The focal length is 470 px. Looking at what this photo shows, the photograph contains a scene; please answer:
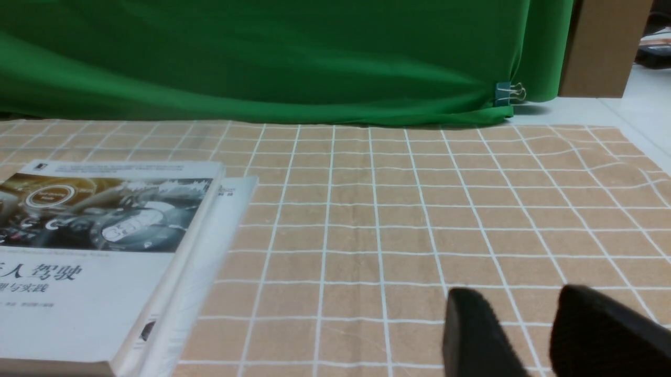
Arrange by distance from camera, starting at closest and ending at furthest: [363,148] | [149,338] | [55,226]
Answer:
[149,338]
[55,226]
[363,148]

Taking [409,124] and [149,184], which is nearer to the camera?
[149,184]

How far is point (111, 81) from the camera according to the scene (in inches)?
24.81

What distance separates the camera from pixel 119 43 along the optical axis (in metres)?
0.612

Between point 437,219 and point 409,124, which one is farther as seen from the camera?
point 409,124

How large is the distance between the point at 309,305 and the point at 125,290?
0.125 meters

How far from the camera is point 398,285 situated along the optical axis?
0.348 m

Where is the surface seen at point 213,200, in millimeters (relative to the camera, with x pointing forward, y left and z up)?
(442, 113, -7)

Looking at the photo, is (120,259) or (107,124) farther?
(107,124)

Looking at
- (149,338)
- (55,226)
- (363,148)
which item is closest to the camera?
(149,338)

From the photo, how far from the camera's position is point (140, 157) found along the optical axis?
1.748 ft

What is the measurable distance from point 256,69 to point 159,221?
0.301 meters

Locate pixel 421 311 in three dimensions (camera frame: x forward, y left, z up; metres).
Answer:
(0.326, -0.059, -0.082)

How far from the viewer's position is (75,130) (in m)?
0.592

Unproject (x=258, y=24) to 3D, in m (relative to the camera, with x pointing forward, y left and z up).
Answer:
(0.596, 0.096, 0.211)

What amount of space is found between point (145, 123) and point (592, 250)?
20.56 inches

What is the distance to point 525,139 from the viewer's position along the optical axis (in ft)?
1.849

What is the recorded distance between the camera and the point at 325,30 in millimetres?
600

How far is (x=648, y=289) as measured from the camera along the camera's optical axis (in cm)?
34.7

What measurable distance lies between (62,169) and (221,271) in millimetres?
225

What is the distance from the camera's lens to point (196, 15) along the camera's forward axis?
590 millimetres

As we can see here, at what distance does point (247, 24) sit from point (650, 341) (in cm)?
58.5

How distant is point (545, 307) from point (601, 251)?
3.67 inches
